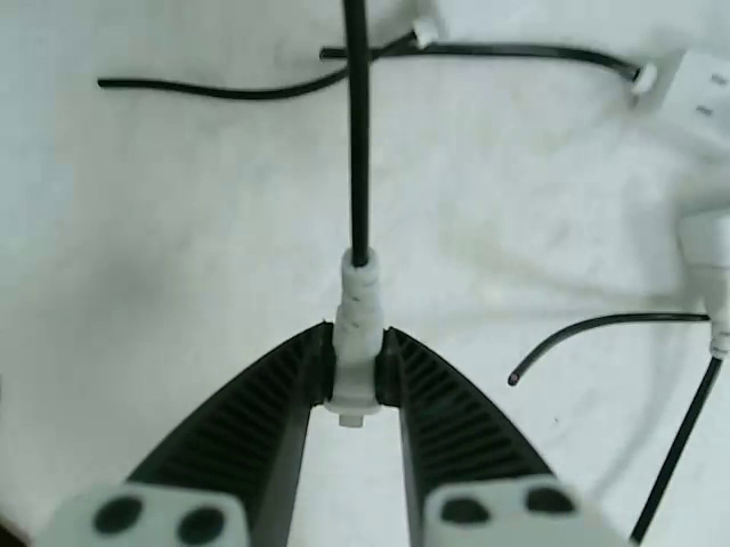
Between the point at (110, 149) and the point at (656, 199), how far is it in centimetres? Say it as you would aloud. -> Twenty-four centimetres
farther from camera: the point at (110, 149) than the point at (315, 383)? -> Yes
Along the viewing direction, how far away is the point at (625, 293) in centimetres? Say it as you would aloud. -> Twenty-three centimetres
What's the range from the camera to the point at (656, 199) in centimetres? Say it as you would aloud. -> Twenty-three centimetres
Tell me the distance from the viewpoint to the point at (688, 356). I need it in centimetres. Say it as you would aloud. -> Twenty-four centimetres
Report the depth value at the point at (112, 229). I need it in centimetres. Say it as you would aloud. -> Twenty-two centimetres
